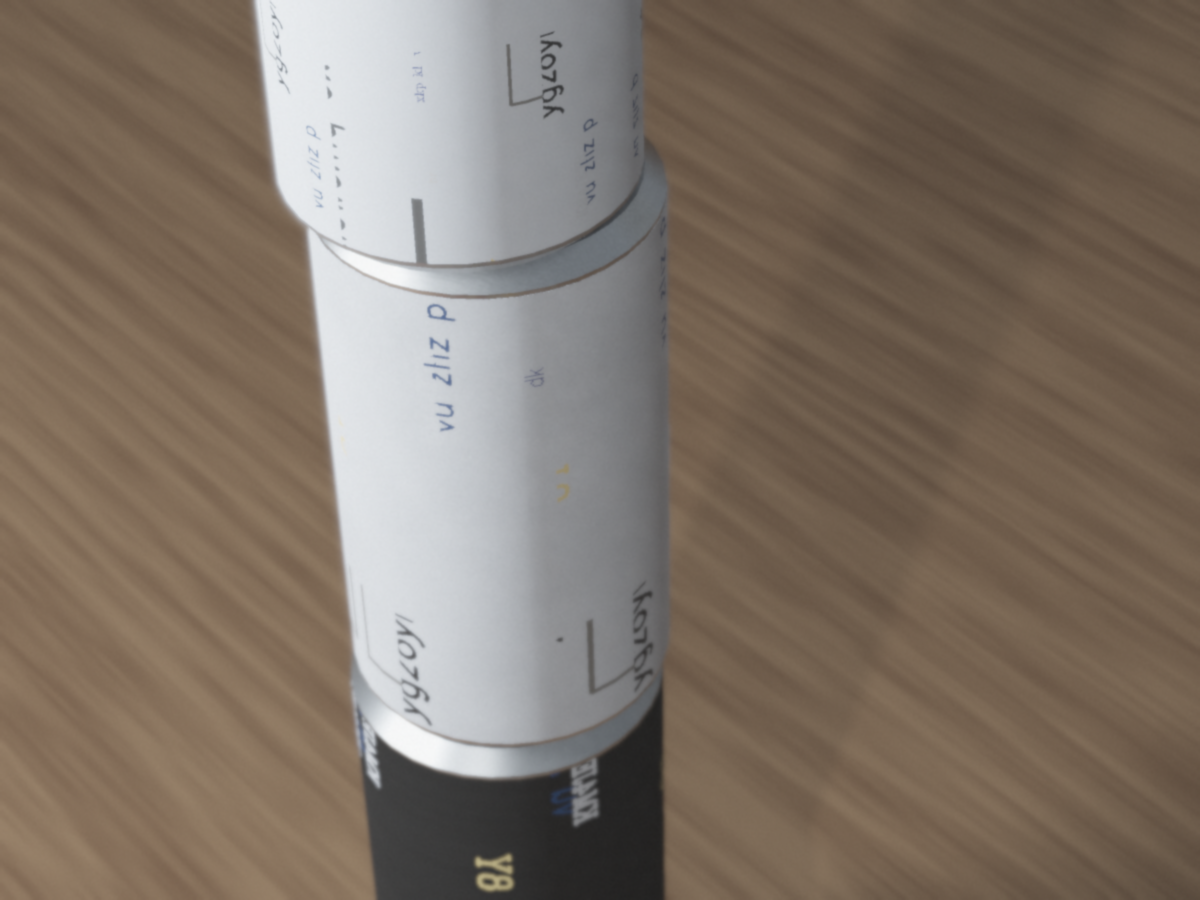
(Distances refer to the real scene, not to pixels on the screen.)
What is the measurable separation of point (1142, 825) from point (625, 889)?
0.811 ft

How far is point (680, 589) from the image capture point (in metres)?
0.87

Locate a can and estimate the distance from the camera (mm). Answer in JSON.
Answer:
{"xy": [506, 477], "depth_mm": 506}

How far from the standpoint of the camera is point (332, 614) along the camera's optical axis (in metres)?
0.86

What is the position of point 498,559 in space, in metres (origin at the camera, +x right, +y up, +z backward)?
(-0.019, -0.021, -0.519)

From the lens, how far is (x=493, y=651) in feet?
1.76

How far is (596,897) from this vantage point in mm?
590

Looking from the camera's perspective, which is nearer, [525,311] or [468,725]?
[525,311]

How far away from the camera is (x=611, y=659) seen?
54.7cm

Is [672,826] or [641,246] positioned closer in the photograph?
[641,246]

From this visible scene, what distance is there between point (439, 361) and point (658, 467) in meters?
0.06

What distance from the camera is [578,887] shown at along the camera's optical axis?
585 mm

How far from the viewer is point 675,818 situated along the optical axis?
79.8 cm

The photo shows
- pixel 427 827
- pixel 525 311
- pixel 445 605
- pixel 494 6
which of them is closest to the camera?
pixel 494 6

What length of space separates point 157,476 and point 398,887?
0.35 m

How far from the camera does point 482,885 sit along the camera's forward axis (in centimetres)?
58.0

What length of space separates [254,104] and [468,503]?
0.60 meters

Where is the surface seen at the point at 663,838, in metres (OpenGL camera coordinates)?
(0.014, -0.086, -0.612)
